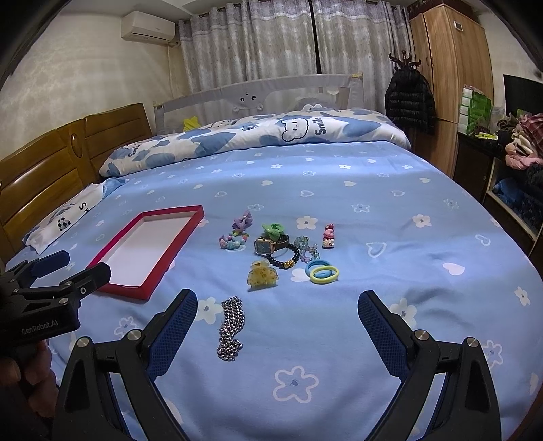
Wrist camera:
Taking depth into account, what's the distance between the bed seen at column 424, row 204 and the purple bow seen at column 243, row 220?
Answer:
43 cm
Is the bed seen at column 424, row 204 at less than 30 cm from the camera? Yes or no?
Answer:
no
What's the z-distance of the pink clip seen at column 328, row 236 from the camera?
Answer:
36 cm
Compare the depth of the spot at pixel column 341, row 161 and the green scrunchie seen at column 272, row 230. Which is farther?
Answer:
the spot at pixel column 341, row 161
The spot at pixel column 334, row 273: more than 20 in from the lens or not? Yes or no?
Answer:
no
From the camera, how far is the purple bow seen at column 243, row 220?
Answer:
41 cm
